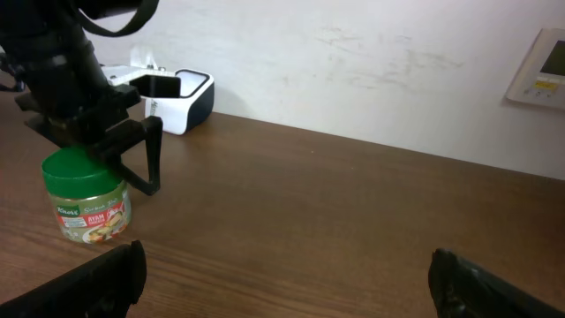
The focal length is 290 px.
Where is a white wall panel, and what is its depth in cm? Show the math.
Location: (539, 65)
Edge pixels: (534, 39), (534, 104)
Span in the image = 104 − 39 = 65 px
Actual span ≈ 11.9 cm
Distance from the camera = focal length × actual span / span in the image = 290 × 11.9 / 65 = 53.1 cm
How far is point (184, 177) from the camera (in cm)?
41.7
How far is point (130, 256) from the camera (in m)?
0.09
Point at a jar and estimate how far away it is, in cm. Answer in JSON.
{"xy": [86, 196], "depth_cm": 26.3}
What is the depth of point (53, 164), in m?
0.26
